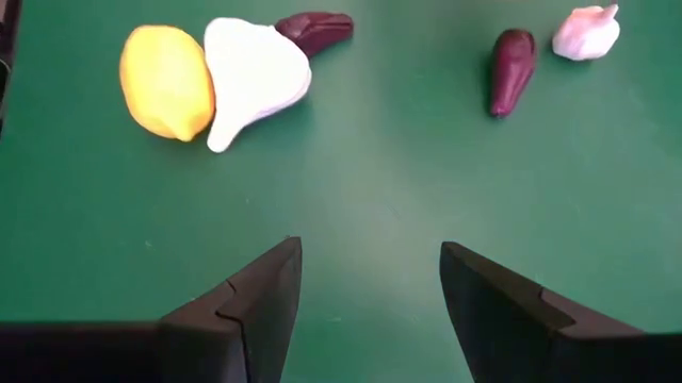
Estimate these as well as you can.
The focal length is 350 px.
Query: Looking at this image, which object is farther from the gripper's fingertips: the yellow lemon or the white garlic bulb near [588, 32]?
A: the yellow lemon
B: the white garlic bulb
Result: B: the white garlic bulb
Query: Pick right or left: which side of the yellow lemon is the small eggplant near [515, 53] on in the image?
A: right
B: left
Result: A: right
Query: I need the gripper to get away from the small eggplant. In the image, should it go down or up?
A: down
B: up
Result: A: down
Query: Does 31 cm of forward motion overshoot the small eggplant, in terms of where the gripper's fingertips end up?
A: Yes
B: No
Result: A: Yes
